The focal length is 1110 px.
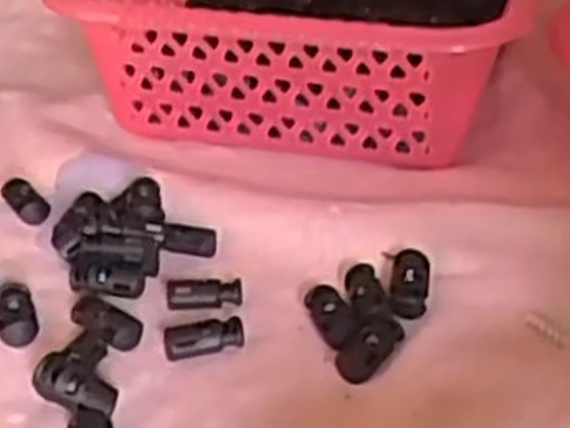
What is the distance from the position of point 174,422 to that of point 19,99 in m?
0.25

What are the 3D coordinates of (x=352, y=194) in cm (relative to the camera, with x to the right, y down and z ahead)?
(2.8, -0.8, 46.3)

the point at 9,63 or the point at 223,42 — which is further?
the point at 9,63

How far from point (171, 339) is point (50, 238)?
0.09m

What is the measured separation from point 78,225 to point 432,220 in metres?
0.14

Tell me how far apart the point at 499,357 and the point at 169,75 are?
0.658 ft

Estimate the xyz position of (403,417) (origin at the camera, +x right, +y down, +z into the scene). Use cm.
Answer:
(3.7, 6.3, 34.5)

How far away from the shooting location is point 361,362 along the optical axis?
367 millimetres

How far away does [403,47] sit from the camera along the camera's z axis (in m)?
0.43

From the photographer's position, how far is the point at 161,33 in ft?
1.53

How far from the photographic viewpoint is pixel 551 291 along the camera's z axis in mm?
402

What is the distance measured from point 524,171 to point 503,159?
0.01 metres

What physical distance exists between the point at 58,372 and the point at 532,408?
0.15 m

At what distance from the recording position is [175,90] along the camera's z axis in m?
0.49

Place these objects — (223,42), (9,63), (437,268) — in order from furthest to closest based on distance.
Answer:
(9,63), (223,42), (437,268)

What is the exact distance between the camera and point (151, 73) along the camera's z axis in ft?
1.61

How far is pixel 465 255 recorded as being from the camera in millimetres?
414

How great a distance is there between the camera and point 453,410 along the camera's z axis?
351 mm

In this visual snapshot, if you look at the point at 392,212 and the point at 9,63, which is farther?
the point at 9,63

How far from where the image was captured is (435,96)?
17.82 inches

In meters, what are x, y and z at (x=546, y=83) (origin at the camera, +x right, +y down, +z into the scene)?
(0.127, -0.063, 0.535)

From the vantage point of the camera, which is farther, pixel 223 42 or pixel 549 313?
pixel 223 42

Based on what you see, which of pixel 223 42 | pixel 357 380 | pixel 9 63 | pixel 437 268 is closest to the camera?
pixel 357 380
